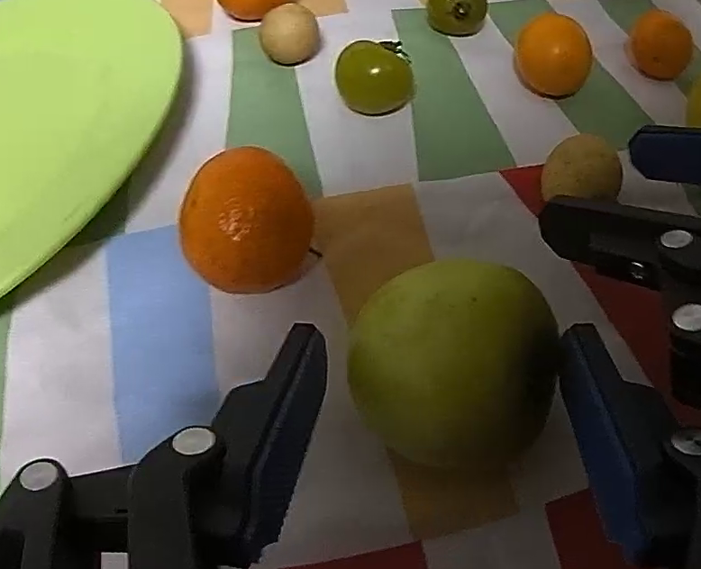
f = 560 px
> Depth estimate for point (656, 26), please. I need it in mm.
about 197 mm
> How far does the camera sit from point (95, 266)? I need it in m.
about 0.169 m
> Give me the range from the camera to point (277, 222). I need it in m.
about 0.142 m
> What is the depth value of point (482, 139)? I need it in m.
about 0.195 m
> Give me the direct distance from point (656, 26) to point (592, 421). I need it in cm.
about 19.8 cm
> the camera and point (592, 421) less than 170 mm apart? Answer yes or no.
yes
